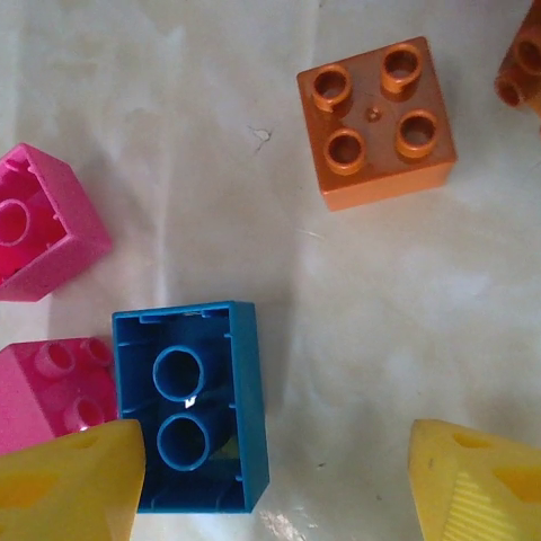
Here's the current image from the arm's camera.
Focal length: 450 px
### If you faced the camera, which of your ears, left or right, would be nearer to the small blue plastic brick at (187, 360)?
Right.

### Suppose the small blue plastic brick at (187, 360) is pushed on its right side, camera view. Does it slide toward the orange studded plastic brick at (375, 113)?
No.

